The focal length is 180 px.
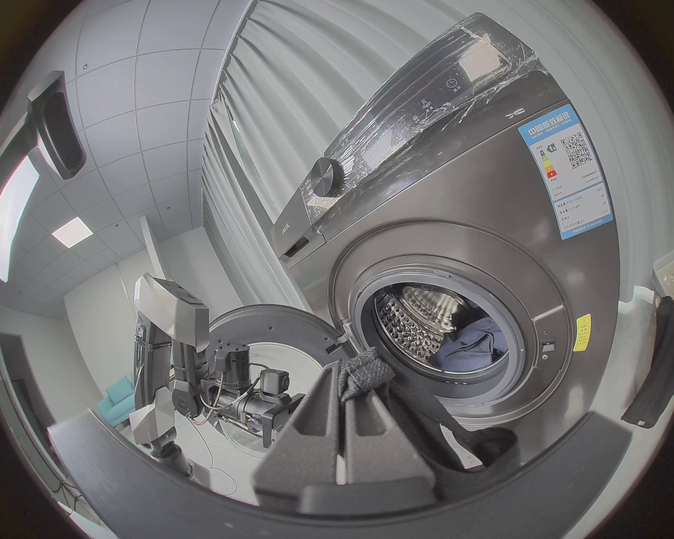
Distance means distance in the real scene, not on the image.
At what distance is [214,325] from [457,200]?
19.30 inches

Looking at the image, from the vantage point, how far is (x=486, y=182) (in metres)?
0.132

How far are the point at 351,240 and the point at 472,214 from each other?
175mm

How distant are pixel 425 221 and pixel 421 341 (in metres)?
0.498

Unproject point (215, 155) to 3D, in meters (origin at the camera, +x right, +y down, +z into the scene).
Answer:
(-1.303, -1.224, 1.526)

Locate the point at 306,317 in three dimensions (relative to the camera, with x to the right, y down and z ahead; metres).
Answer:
(-0.070, 0.110, 0.411)

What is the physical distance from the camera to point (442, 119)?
4.83 inches

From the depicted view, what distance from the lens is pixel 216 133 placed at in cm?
132.3

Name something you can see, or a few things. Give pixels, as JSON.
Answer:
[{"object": "cloth", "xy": [365, 369]}]

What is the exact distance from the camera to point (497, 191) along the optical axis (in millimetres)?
128

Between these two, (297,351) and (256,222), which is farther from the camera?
(256,222)

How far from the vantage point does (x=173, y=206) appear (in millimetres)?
2456

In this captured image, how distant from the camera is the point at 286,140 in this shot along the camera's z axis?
986 millimetres

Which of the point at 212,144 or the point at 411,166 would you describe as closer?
the point at 411,166

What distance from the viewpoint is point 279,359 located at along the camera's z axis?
388 mm

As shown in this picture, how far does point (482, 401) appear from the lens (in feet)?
0.747

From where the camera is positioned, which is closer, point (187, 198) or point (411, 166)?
point (411, 166)

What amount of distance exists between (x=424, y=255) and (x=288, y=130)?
46.50 inches
